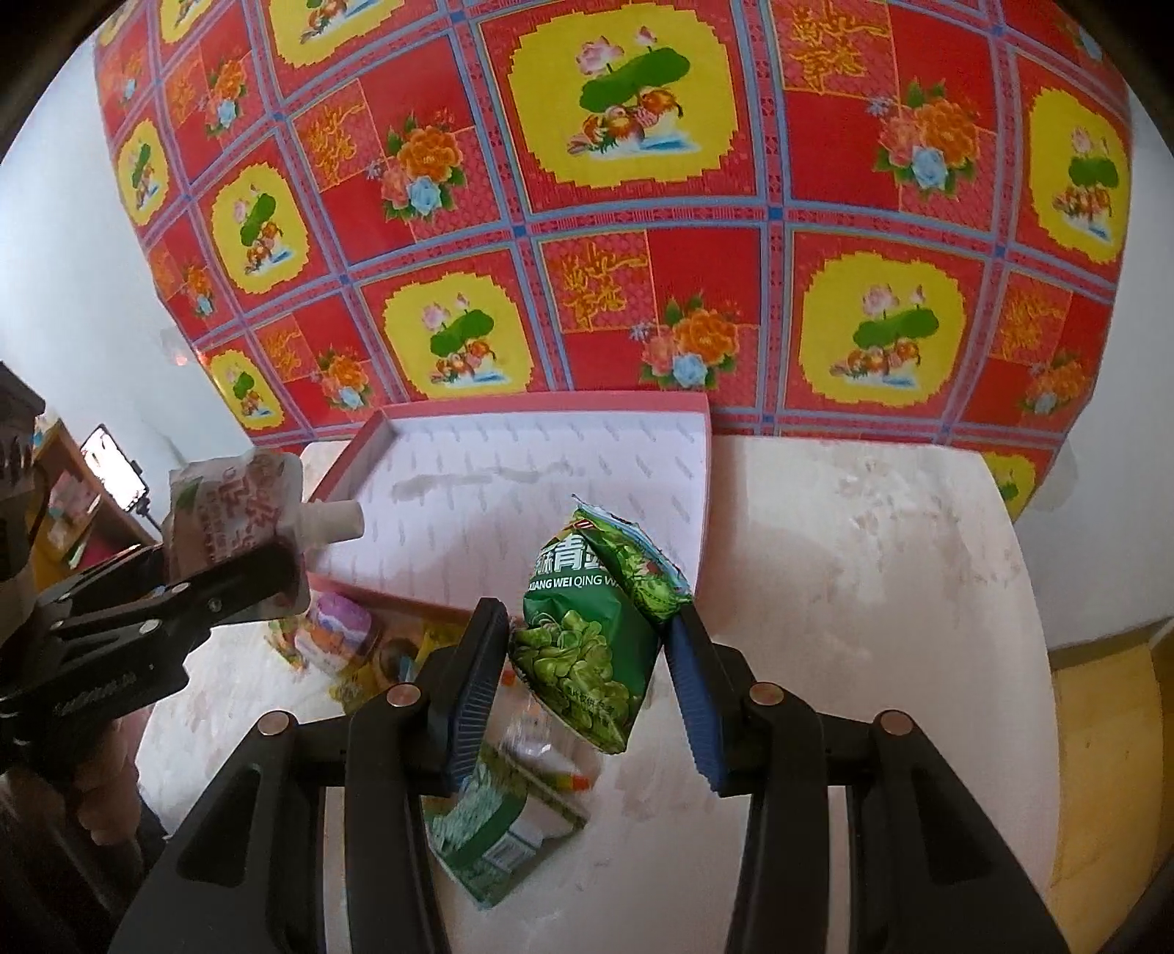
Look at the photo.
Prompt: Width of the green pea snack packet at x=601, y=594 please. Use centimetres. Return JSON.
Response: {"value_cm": 3.5}

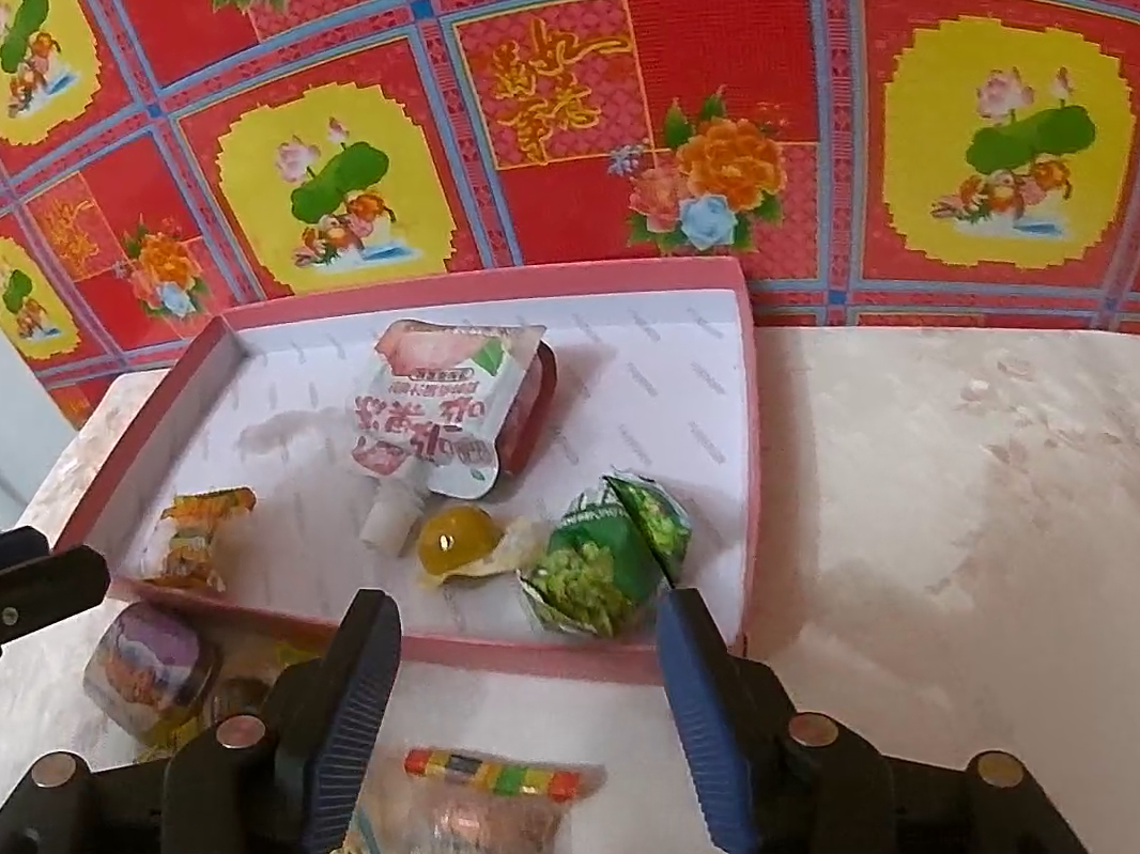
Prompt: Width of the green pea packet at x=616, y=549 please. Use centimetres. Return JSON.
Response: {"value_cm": 5.0}

